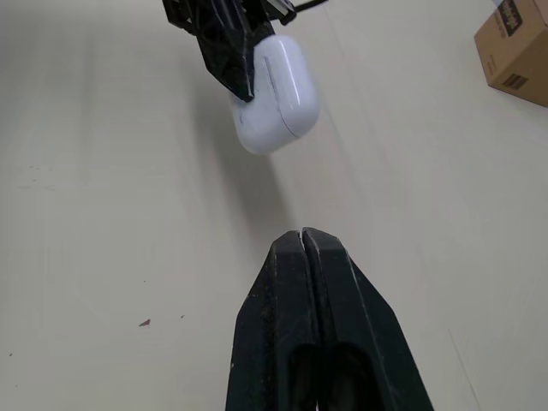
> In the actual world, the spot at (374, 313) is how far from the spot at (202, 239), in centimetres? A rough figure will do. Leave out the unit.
18
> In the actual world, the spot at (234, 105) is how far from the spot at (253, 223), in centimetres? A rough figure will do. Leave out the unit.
11
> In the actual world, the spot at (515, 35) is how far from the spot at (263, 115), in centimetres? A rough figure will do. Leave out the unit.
49
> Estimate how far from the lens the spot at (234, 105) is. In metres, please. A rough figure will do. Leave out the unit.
0.17
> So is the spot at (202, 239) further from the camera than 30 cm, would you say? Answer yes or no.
No
